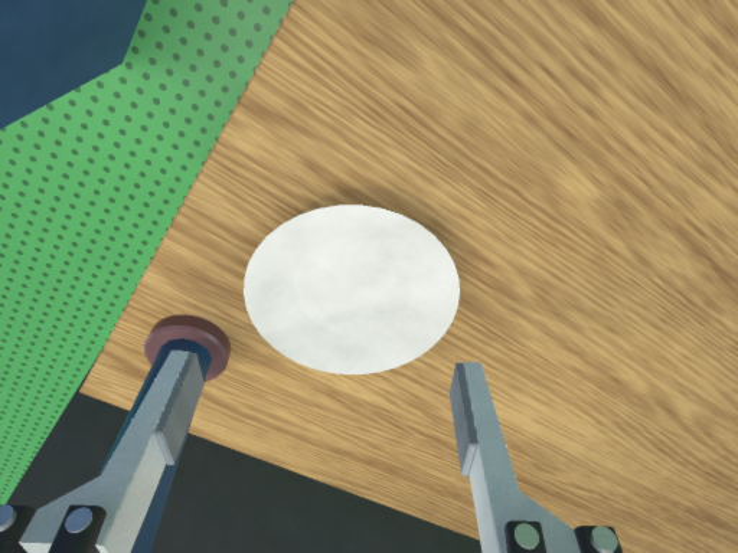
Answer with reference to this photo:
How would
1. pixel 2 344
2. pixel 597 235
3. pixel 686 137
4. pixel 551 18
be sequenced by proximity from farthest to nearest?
1. pixel 2 344
2. pixel 597 235
3. pixel 686 137
4. pixel 551 18

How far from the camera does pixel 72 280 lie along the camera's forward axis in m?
1.634

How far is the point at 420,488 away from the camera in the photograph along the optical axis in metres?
0.719

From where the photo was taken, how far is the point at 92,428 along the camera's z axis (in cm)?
73.7

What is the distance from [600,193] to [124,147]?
1.339 m

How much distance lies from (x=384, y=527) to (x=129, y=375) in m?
0.627

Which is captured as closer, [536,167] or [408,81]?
[408,81]

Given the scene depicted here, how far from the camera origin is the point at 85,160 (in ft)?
4.533

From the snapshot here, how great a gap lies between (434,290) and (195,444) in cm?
57.7

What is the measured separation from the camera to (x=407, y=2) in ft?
1.113

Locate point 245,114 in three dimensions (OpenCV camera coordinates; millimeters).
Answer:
(-101, -132, 384)

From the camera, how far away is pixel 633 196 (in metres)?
0.433

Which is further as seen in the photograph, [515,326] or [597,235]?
[515,326]

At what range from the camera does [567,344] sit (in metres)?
0.544

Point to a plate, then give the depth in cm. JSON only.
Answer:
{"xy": [350, 290], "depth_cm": 48.7}

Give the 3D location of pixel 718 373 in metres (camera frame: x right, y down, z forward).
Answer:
(0.428, 0.119, 0.577)

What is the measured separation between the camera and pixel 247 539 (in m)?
0.764

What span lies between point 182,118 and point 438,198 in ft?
3.680
